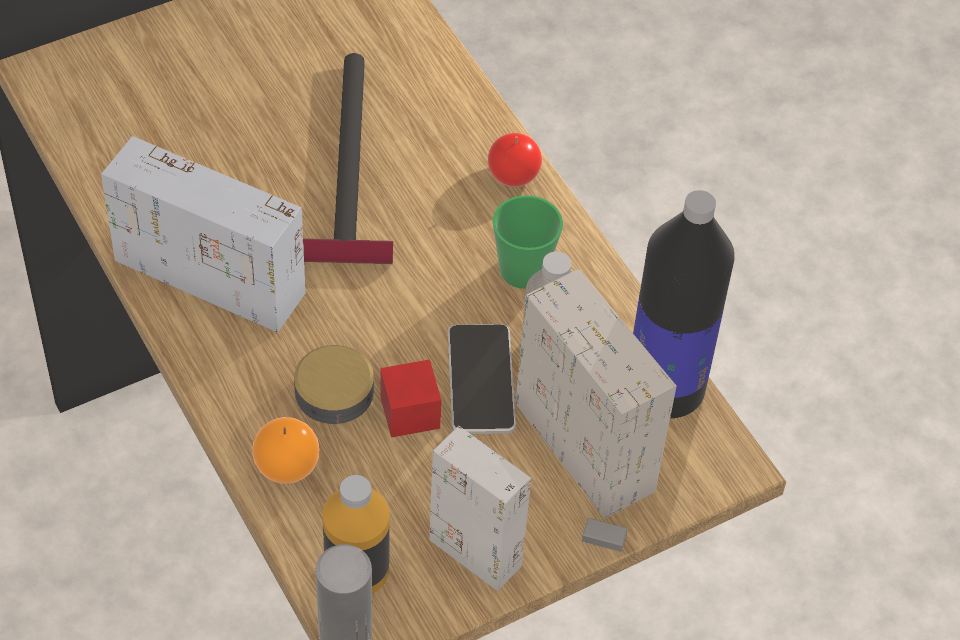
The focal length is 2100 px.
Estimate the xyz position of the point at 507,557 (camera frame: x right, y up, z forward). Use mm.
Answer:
(27, -237, 2091)

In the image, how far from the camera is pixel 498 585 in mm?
2119

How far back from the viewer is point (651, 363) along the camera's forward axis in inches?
81.28

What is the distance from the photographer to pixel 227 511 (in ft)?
9.978

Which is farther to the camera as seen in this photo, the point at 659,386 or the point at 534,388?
the point at 534,388

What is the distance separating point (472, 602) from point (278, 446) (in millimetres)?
254

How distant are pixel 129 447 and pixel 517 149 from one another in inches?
38.16

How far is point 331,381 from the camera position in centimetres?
223.3

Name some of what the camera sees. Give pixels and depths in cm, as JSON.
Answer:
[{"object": "cup", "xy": [525, 236], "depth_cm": 237.3}, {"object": "hammer", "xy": [349, 183], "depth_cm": 241.1}]

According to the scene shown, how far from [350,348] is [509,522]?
328 mm

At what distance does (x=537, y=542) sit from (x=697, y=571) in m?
0.894

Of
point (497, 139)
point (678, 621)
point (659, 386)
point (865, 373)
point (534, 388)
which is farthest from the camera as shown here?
point (865, 373)

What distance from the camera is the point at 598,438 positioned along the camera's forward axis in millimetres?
2105

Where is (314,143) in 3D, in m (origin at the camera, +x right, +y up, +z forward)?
(-0.195, 0.208, 2.479)

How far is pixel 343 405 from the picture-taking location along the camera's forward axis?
2.216m

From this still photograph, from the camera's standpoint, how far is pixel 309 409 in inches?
87.74

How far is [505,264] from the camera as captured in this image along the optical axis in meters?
2.333

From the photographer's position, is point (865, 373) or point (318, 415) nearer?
point (318, 415)
